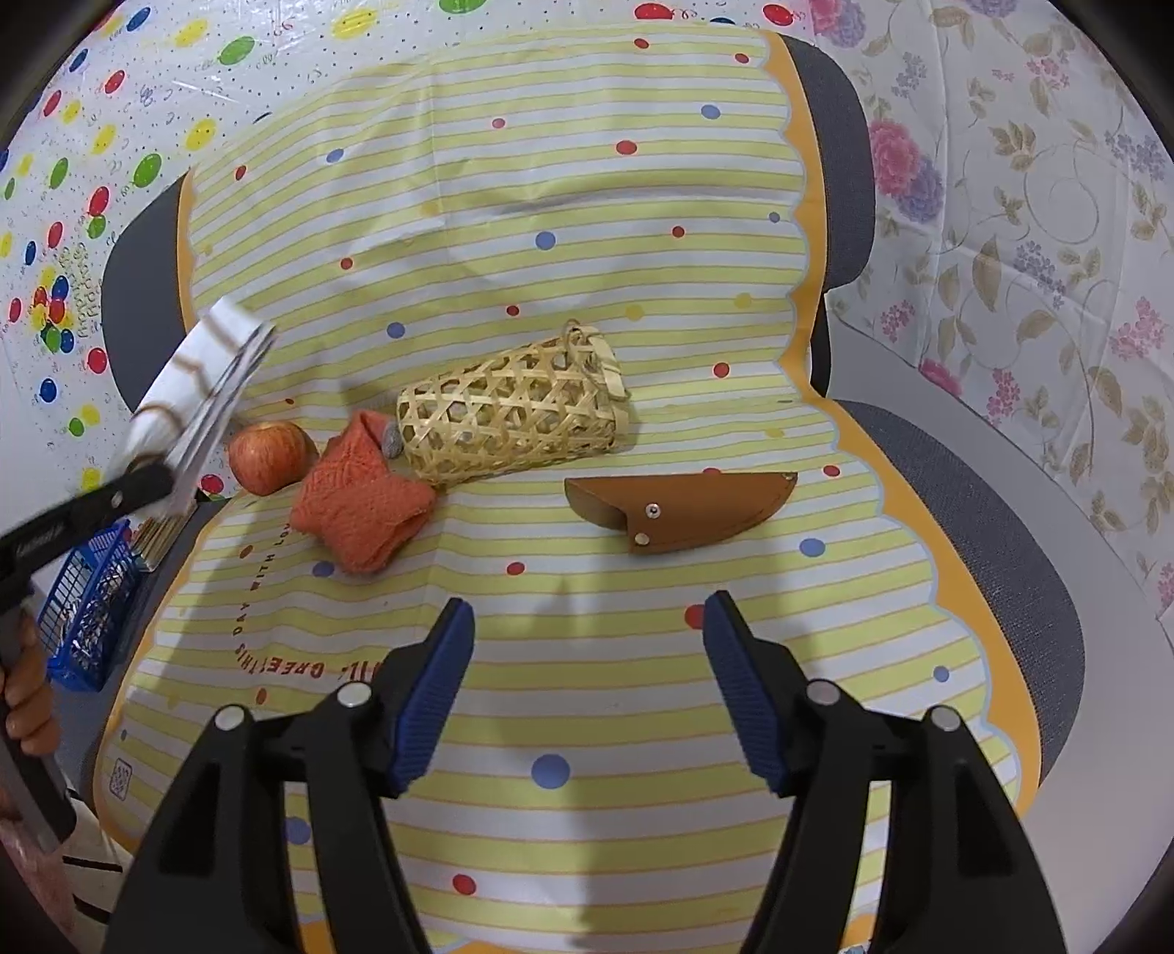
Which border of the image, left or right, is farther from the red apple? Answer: Right
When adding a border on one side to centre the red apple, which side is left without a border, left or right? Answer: Right
